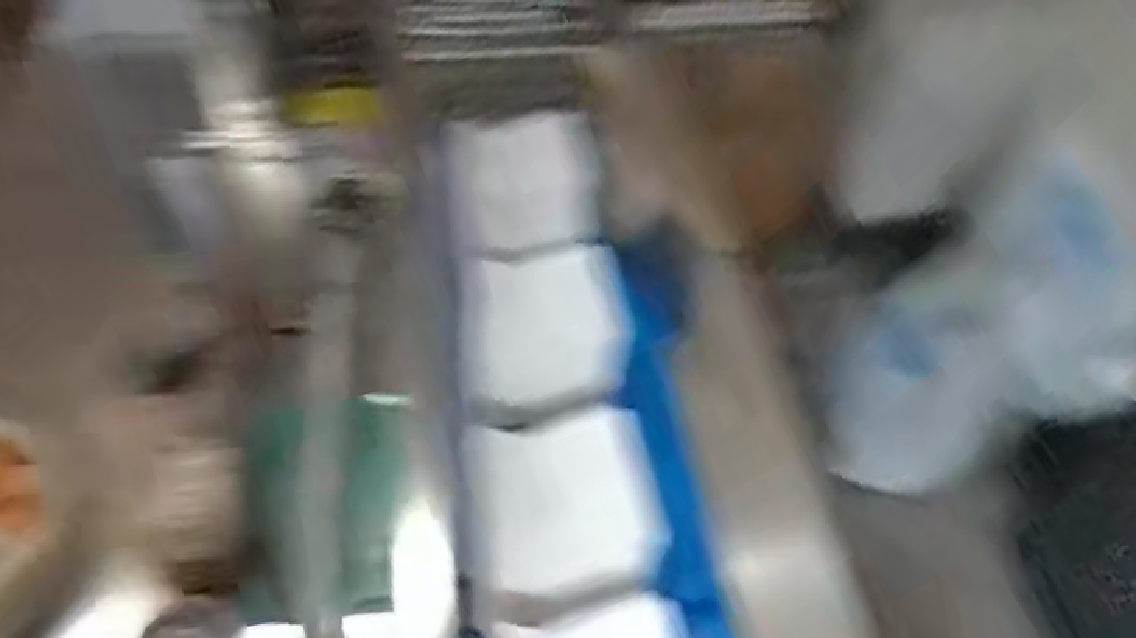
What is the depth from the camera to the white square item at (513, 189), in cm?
117.4
